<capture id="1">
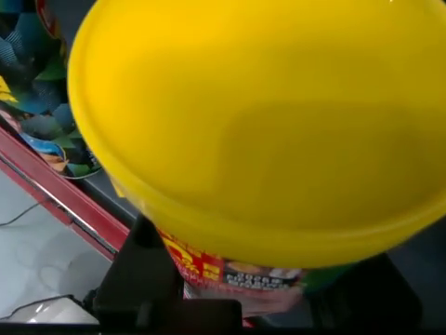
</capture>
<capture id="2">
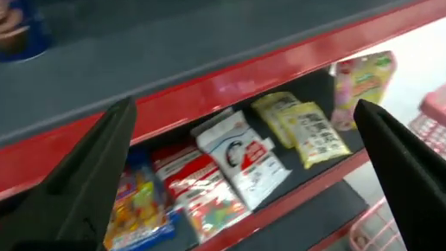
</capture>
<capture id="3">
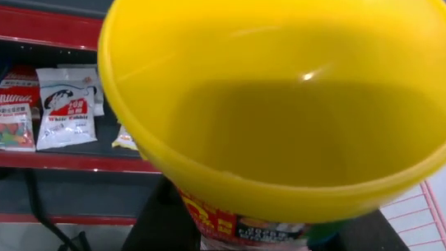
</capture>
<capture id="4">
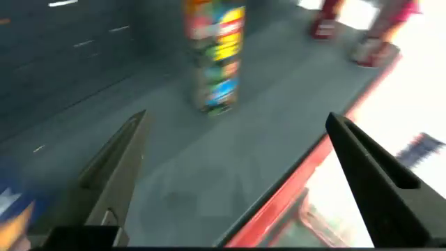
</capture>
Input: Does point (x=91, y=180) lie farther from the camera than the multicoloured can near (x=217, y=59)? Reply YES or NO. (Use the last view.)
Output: NO
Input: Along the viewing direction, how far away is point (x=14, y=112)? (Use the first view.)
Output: It's 8 inches away.
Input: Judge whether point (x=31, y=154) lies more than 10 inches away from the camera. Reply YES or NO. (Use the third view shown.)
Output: YES
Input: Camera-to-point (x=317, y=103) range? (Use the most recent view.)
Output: It's 16 inches away.
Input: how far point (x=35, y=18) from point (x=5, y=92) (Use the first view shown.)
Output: Best guess: 2 inches.
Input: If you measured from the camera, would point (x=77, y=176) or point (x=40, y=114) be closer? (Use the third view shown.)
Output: It's point (x=40, y=114).
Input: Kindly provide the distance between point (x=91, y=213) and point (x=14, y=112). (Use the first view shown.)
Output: ~4 inches
